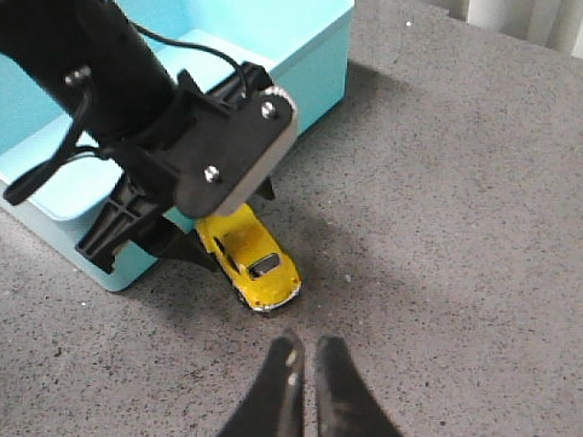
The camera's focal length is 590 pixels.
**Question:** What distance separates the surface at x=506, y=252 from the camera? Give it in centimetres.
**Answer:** 45.7 centimetres

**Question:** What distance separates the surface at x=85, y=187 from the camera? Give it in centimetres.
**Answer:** 54.5 centimetres

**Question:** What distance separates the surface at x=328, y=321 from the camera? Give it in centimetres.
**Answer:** 43.1 centimetres

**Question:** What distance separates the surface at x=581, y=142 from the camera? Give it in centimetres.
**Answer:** 52.8 centimetres

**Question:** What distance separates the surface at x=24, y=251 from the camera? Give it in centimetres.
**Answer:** 50.2 centimetres

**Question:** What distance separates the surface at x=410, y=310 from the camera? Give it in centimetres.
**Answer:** 43.1 centimetres

